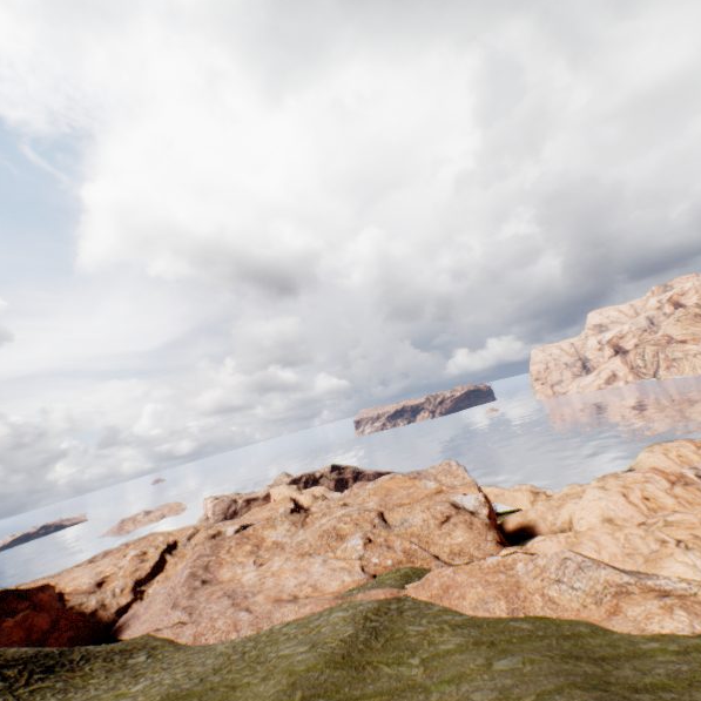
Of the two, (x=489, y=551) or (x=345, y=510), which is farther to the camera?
(x=345, y=510)

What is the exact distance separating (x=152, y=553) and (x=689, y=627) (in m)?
69.5

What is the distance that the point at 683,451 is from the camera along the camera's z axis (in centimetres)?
4880

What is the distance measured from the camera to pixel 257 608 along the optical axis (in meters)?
30.1

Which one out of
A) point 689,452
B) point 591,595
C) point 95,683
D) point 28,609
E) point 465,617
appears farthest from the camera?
point 689,452

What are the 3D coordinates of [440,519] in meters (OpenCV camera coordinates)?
(10.04, 19.05, 41.28)

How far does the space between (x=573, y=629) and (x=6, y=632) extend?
45721 millimetres

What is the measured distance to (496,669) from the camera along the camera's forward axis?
13499 mm

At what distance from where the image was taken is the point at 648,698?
982cm

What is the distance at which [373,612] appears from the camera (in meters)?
23.9

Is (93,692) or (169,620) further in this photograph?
(169,620)

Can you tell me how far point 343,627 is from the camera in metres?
21.7

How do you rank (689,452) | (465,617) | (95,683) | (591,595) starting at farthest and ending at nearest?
1. (689,452)
2. (95,683)
3. (465,617)
4. (591,595)

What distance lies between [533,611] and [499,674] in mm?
8440

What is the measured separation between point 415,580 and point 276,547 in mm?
26032

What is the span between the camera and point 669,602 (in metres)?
16.2

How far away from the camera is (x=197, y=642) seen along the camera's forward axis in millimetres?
28549

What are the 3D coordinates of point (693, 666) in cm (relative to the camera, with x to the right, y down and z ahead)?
(1108, 1029, 1188)

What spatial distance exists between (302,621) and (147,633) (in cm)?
1938

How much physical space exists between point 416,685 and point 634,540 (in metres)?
18.9

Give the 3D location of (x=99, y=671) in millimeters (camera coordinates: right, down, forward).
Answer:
(-16537, 21303, 24682)

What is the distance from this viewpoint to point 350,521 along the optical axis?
44625mm

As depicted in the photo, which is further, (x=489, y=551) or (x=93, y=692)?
(x=489, y=551)
